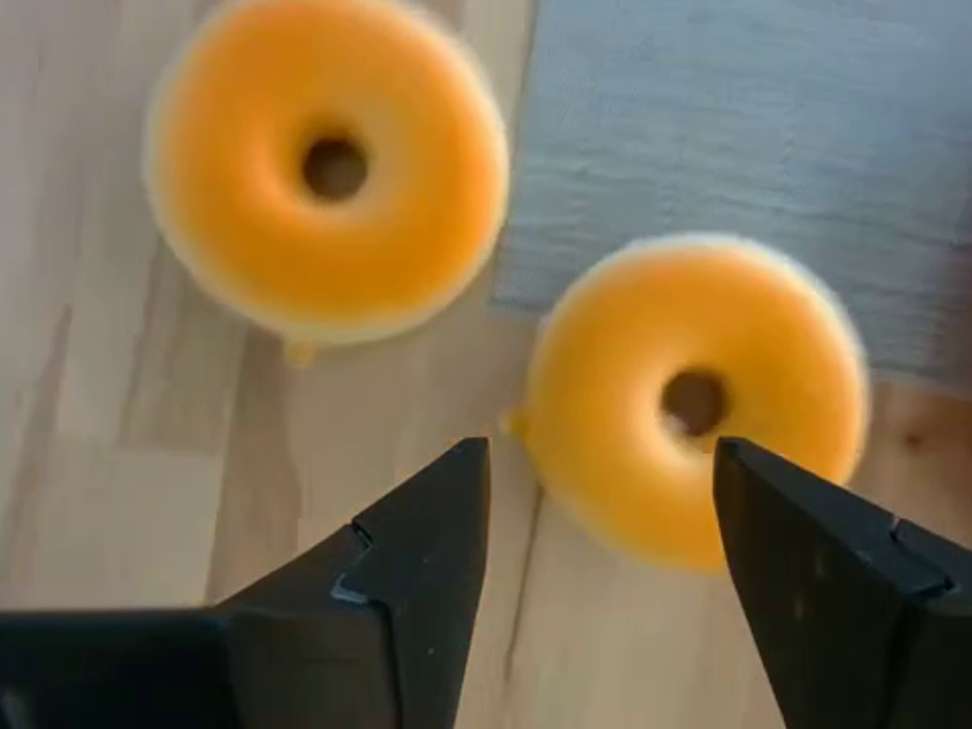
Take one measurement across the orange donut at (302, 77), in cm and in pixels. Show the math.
Real span ~ 7.9 cm
Opposite edges: (144, 172), (507, 172)
Span in the image = 507 - 144 = 363 px
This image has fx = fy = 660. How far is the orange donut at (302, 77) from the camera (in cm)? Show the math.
Distance from the camera = focal length * real span / span in the image = 660 * 7.9 / 363 = 14.4 cm
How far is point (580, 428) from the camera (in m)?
0.137
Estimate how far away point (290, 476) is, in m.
0.168
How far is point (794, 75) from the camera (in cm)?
17.8
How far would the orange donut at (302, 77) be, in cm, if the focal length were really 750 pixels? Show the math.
Distance from the camera = focal length * real span / span in the image = 750 * 7.9 / 363 = 16.3 cm
